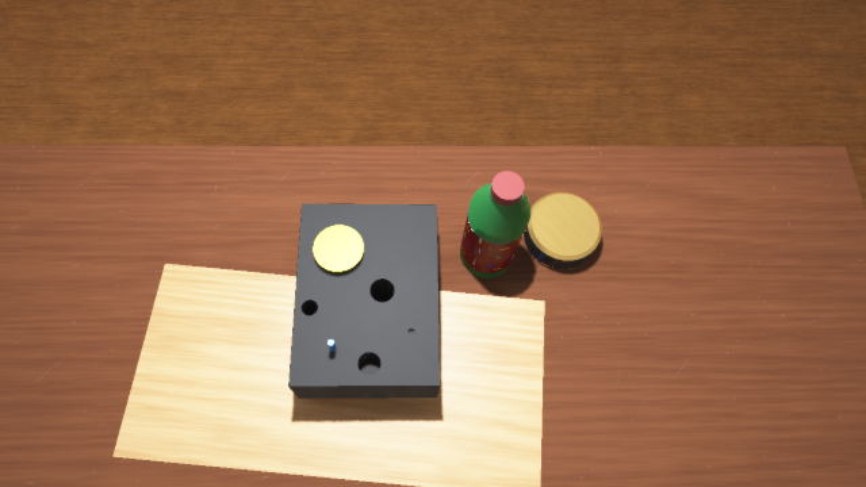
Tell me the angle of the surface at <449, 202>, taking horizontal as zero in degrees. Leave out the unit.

0

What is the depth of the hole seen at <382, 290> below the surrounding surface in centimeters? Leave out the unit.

5.0

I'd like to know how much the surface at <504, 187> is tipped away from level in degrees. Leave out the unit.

0

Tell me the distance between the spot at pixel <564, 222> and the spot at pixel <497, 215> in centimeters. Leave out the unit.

14.5

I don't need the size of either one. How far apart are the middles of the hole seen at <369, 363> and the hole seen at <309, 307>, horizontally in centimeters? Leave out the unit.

8.3

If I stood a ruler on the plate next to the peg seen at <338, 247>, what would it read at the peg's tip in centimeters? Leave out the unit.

0.9

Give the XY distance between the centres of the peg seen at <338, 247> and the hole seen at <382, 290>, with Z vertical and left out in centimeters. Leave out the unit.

6.2

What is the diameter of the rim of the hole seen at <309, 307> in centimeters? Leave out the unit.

1.7

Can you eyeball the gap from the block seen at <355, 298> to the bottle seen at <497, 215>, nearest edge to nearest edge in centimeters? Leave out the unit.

2.9

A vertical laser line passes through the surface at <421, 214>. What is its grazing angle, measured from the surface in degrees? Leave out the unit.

90

